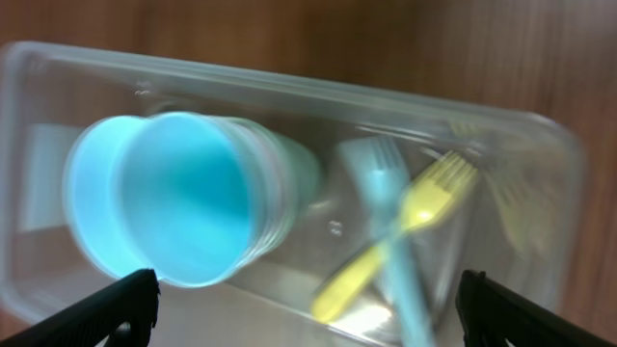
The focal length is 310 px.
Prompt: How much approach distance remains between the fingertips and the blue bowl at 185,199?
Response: It's 69 millimeters.

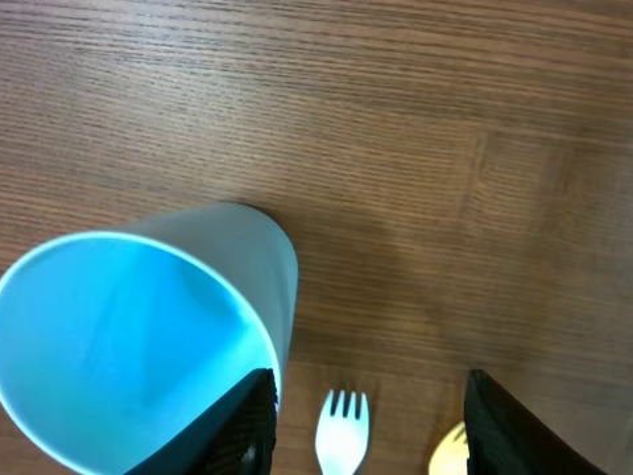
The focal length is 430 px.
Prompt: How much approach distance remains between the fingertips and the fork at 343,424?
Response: It's 77 millimeters.

